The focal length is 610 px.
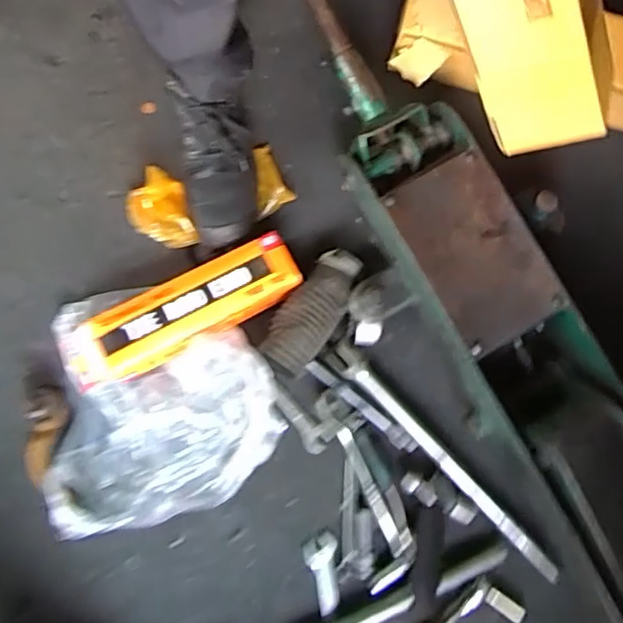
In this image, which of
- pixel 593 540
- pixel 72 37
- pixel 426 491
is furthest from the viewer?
pixel 72 37

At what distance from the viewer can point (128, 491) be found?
0.816m

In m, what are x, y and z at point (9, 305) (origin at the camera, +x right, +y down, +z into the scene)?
(-0.419, -0.008, 0.844)

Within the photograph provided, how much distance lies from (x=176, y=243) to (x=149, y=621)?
499mm

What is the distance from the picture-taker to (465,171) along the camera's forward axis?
78.2 cm

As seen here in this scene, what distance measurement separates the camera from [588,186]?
1006 mm

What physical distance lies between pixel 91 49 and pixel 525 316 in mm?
739

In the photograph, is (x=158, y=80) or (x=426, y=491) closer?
(x=426, y=491)

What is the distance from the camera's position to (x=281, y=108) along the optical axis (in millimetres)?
927

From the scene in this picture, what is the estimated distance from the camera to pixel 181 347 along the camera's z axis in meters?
0.797

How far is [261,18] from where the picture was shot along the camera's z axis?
36.30 inches

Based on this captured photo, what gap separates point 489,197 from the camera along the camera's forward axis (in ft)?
2.549

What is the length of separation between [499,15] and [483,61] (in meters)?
0.045

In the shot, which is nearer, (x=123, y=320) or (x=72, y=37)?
(x=123, y=320)

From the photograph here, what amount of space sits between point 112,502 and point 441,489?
0.440 m

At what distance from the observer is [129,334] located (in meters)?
0.778

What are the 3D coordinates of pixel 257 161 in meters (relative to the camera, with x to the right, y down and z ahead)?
(-0.077, -0.213, 0.867)

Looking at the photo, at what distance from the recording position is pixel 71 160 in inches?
34.69

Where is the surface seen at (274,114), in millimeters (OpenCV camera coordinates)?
(-56, -299, 923)

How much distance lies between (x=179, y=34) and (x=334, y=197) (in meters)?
0.341

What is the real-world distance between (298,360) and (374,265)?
6.88 inches

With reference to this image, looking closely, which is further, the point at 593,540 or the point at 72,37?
the point at 72,37

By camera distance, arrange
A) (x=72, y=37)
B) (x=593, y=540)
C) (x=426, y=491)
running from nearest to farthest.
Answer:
(x=593, y=540)
(x=426, y=491)
(x=72, y=37)
